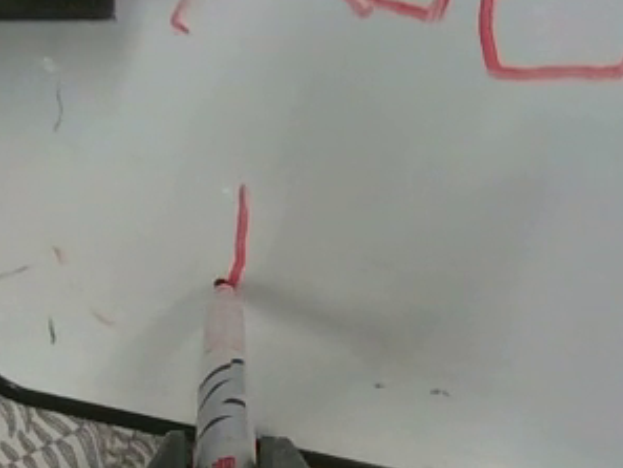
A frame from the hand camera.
Comparing the point at (298, 435) with the point at (315, 145), the nearer to the camera is the point at (315, 145).
The point at (403, 280) sits 20 centimeters from the camera.
distance from the point at (298, 435) to the point at (403, 280) is roughly 5 centimeters
In this image, the depth of the point at (487, 330) is roughly 20 centimeters.
The camera is separated from the point at (9, 32) by 18 centimeters.
The point at (315, 145) and the point at (487, 330) are 6 centimeters apart.
The estimated depth of the point at (13, 181) from the camera is 19 centimeters.
